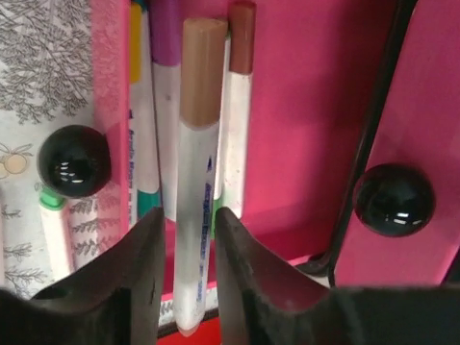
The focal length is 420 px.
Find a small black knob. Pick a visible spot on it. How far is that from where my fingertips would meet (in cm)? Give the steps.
Where the fingertips would meet: at (188, 213), depth ≈ 14.9 cm
Small black knob: at (395, 198), depth ≈ 16.0 cm
Ahead = object depth - fingertip depth = 16.0 - 14.9 = 1.1 cm
Right of the fingertips ≈ 8.0 cm
Down from the fingertips ≈ -0.4 cm
Straight-line distance = √(ahead² + right² + down²) = √(1.1² + 8.0² + (-0.4)²) = 8.1 cm
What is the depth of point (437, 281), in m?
0.172
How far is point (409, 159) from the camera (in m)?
0.170
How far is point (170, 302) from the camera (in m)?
0.289
